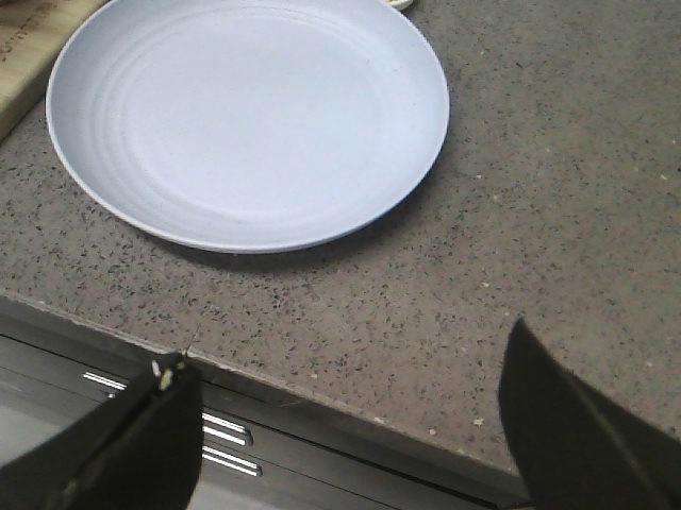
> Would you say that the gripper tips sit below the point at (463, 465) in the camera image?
No.
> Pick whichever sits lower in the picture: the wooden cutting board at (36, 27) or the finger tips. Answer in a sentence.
In the picture, the finger tips appear lower than the wooden cutting board at (36, 27).
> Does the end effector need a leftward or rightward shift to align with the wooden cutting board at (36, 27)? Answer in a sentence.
The answer is left.
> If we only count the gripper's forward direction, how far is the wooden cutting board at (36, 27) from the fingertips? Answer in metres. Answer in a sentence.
It's 0.262 m.
